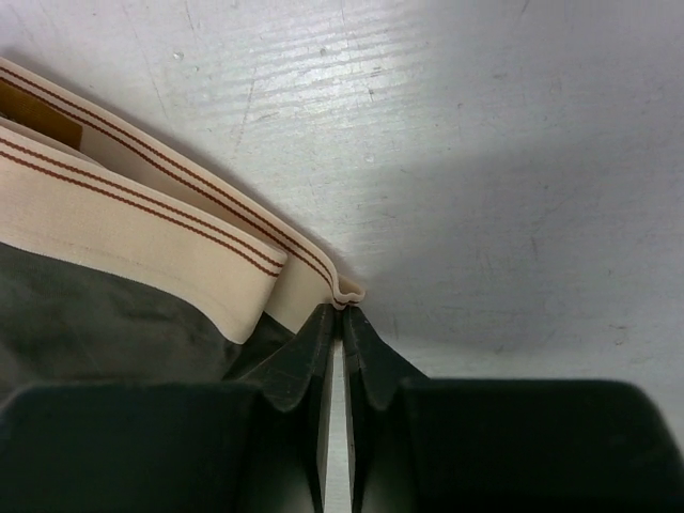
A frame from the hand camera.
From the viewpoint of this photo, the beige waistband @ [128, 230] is 13.9 cm away.
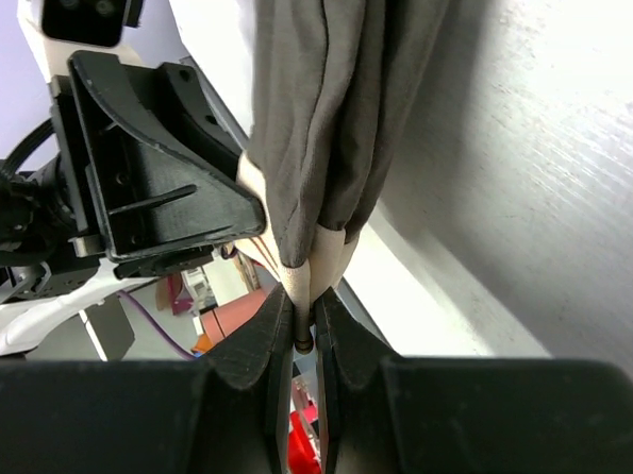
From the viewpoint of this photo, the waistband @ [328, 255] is 12.3 cm away.
